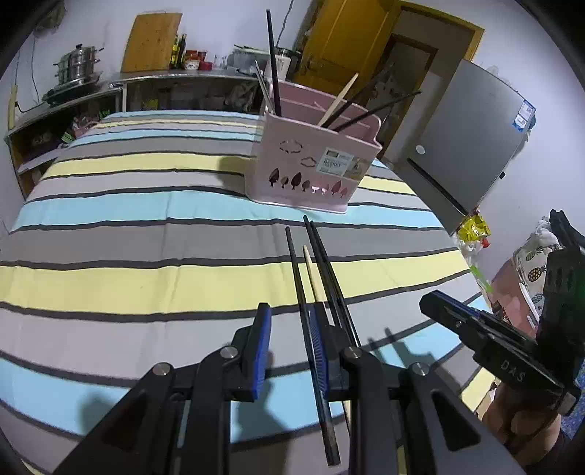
As seen in the photo, which lies farther from the camera: point (188, 387) or point (260, 247)? Tell me briefly. Point (260, 247) is the farther one.
What distance is point (106, 331) from the camera at? No need to be exact. Tell me briefly. Point (106, 331) sits about 5 inches away.
Is point (108, 233) at less than 3.6 inches from the camera? (Y/N) N
how much further back is point (400, 129) compared to point (136, 312)
No need to be exact. Tell me briefly. Around 93 inches, I think.
Find the distance between point (339, 265) and the camera. No need to be exact. Tell me briefly. The depth is 10 inches.
How far do you reckon point (106, 331) is from point (108, 233)? No need to be exact. Tell me briefly. They're about 4 inches apart.
